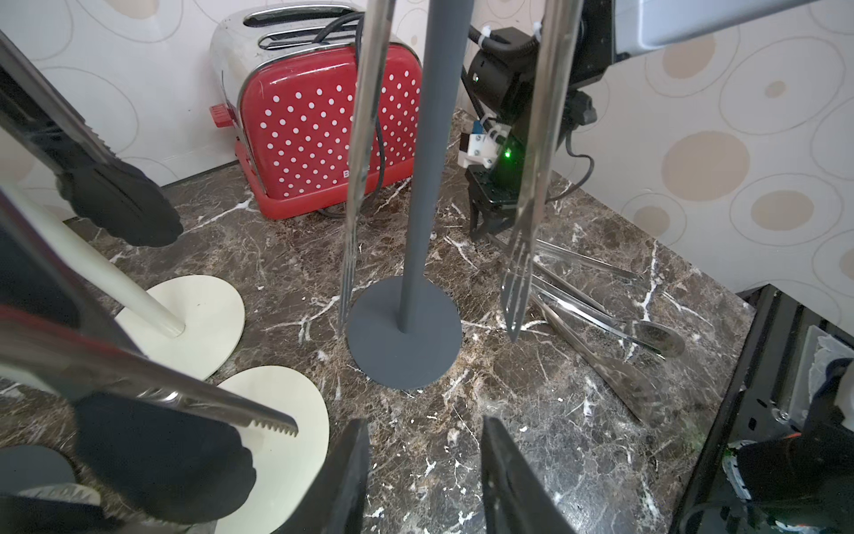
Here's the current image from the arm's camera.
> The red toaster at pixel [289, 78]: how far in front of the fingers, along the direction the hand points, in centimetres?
About 31 cm.
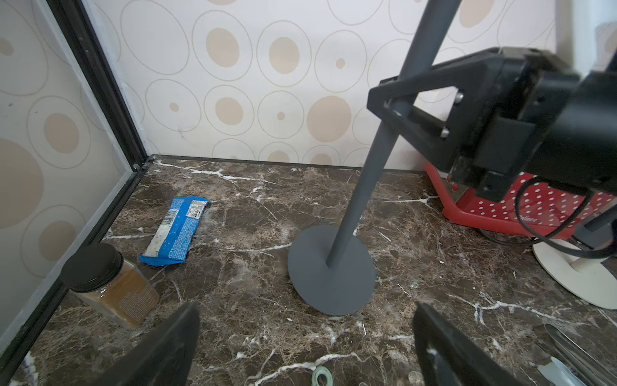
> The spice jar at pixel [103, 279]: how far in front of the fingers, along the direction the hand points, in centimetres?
About 9 cm.
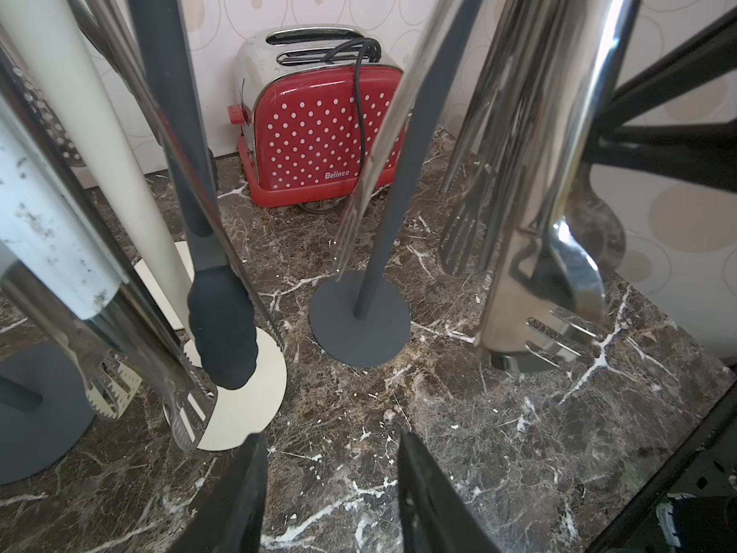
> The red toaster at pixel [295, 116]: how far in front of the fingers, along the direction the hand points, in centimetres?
About 40 cm.
